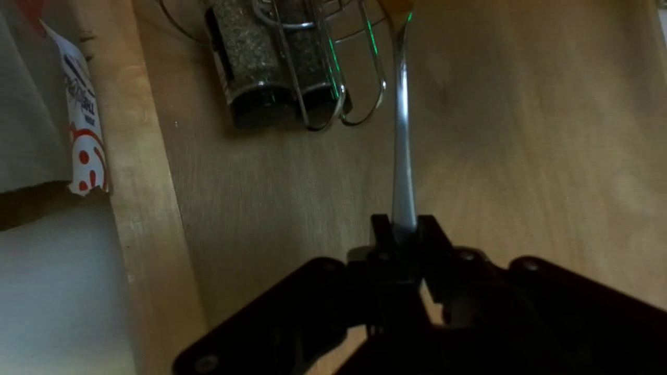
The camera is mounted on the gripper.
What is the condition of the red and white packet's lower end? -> Torn and ragged
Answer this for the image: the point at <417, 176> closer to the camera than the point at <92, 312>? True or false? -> false
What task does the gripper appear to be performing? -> The gripper appears to be holding or moving a metal utensil over a wooden surface.
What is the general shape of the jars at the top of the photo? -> The jars are roughly cylindrical.
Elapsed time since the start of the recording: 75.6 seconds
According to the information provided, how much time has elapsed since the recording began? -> 75.6 seconds
